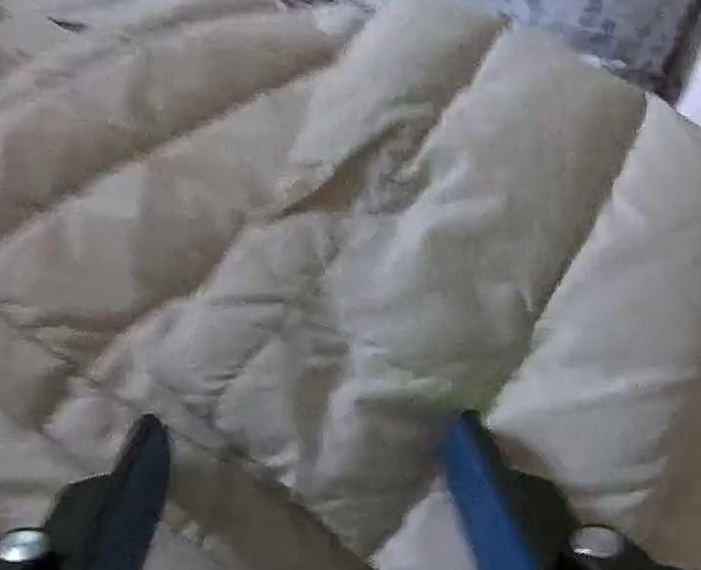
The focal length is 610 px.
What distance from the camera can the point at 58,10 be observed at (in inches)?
11.63

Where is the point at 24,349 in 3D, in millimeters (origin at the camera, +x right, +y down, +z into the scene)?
(-76, 15, 128)

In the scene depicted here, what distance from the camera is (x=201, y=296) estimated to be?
0.136m

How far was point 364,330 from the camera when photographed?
12.7 cm

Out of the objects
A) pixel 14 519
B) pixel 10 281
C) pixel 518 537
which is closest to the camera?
pixel 518 537

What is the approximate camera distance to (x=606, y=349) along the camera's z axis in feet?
0.380

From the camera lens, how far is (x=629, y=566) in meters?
0.069

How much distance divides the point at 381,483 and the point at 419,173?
7.0cm

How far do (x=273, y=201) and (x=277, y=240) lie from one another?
0.014 metres

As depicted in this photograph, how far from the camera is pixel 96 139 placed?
0.518 ft

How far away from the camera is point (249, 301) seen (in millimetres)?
134

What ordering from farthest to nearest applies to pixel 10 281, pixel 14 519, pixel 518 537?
pixel 10 281, pixel 14 519, pixel 518 537

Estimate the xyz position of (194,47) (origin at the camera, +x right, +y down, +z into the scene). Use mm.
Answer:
(-51, -79, 187)

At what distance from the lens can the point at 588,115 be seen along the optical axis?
0.137 m

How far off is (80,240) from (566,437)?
12.0cm

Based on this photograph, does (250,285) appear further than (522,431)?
Yes

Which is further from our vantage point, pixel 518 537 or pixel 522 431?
pixel 522 431

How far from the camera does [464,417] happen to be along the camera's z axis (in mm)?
112

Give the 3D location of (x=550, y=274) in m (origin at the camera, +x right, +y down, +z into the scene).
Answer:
(0.043, -0.002, 0.125)

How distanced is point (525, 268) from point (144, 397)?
0.285ft

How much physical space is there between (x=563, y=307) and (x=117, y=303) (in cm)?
10.0

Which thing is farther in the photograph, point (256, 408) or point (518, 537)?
point (256, 408)

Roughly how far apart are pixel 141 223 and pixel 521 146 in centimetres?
9.4
